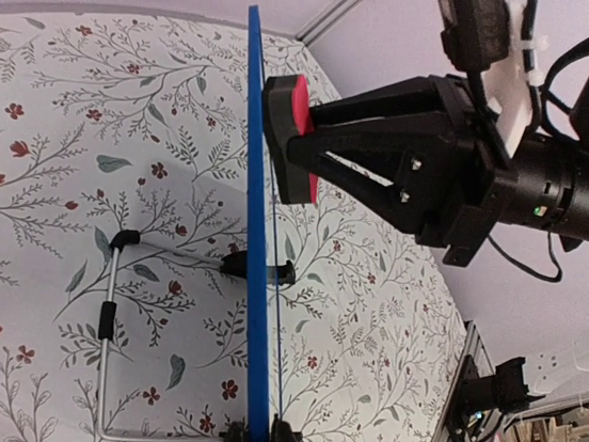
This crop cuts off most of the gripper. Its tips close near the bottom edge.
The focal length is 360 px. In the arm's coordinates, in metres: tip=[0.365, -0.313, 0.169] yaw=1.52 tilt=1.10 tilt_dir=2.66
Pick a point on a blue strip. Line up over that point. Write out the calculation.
Blue strip: pixel (257, 320)
Going straight down, the gripper lands at: (100, 424)
Offset right in the picture ≈ -0.007 m (measured parallel to the ground, though from here the point appears right of the landing spot)
Offset up in the picture ≈ 0.032 m
Picture right, in the arm's axes = (cos(yaw), sin(yaw)) = (cos(1.52), sin(1.52)) = (0.051, 0.999)
Picture up, in the arm's axes = (-sin(yaw), cos(yaw)) = (-0.999, 0.051)
Move = offset right × picture right + offset up × picture up = -0.007 × (0.051, 0.999) + 0.032 × (-0.999, 0.051) = (-0.032, -0.005) m
New position = tip + move = (0.365, -0.313) + (-0.032, -0.005) = (0.333, -0.318) m
Length of the move = √((-0.032)² + (-0.005)²) = 0.032 m
Lined up to begin with (within 0.02 m)? 0.032 ≥ 0.02, so no
